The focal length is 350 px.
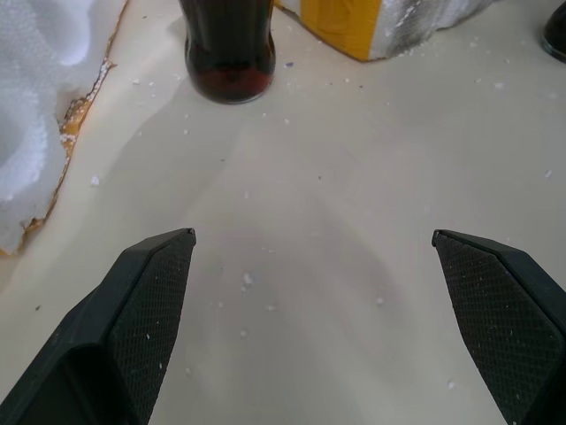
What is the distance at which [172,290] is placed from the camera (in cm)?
8.3

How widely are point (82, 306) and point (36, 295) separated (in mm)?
116

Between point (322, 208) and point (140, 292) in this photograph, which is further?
point (322, 208)

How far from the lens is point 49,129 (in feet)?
0.605

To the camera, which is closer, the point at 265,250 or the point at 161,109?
the point at 265,250

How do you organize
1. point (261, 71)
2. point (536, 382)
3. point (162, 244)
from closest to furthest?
point (536, 382)
point (162, 244)
point (261, 71)

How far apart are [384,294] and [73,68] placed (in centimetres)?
21.3

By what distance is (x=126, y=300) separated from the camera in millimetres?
64

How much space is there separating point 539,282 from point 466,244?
0.069ft

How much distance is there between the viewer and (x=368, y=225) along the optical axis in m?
0.175

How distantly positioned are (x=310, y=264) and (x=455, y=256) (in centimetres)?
7.8

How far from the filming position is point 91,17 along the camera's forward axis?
0.218 m

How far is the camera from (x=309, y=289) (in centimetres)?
15.7

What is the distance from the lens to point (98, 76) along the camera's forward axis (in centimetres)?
22.5

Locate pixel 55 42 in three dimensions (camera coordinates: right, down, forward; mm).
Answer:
(-123, -94, 188)

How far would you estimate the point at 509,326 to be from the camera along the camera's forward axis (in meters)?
0.069

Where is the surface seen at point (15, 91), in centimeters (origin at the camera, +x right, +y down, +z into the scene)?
(-12.6, -5.8, 16.4)

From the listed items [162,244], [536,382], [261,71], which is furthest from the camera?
[261,71]

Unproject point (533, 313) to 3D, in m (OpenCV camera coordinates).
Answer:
(0.046, 0.018, 0.063)

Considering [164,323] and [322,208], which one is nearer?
[164,323]

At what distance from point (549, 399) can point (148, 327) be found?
0.075m

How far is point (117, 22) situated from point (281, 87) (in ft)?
0.434

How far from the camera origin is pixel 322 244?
16.8 centimetres
